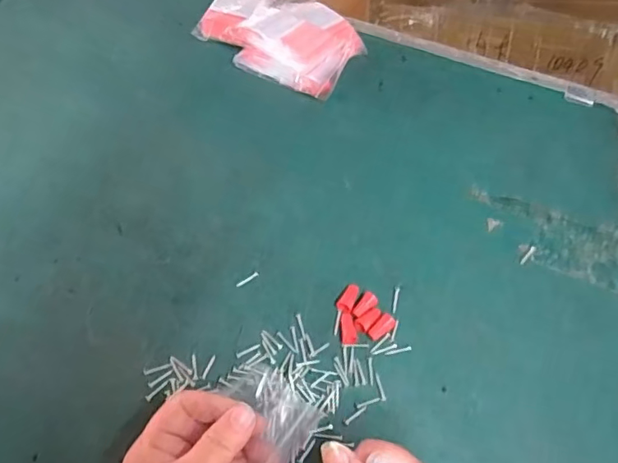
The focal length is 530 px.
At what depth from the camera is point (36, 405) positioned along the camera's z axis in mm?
379

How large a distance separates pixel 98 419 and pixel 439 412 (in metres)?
0.243

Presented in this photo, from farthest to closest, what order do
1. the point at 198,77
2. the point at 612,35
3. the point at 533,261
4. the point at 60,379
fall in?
the point at 612,35
the point at 198,77
the point at 533,261
the point at 60,379

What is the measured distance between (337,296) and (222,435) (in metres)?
0.158

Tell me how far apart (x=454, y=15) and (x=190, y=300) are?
866mm

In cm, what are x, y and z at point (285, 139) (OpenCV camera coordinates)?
(-2.3, -9.0, 51.0)

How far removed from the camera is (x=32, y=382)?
0.387 m

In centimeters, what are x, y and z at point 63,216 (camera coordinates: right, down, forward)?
(-21.2, -1.4, 45.7)

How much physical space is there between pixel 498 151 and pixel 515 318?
0.177 m

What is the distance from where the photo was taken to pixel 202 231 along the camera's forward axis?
45.8 centimetres

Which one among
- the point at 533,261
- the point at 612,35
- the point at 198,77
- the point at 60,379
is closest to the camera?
the point at 60,379

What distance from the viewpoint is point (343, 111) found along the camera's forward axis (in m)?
0.537

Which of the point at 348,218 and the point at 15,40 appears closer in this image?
the point at 348,218

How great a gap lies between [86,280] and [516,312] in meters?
0.347

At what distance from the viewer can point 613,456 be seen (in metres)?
0.385

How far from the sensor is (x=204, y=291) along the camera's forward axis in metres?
0.430

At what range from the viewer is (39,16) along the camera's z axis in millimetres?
591

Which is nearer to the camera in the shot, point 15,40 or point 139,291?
point 139,291

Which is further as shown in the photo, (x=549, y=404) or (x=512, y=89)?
(x=512, y=89)

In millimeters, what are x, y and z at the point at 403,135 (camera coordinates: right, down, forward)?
(94, -96, 526)

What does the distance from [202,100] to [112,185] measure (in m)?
0.130

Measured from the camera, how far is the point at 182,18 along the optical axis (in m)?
0.607

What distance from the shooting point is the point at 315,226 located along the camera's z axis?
1.528 ft
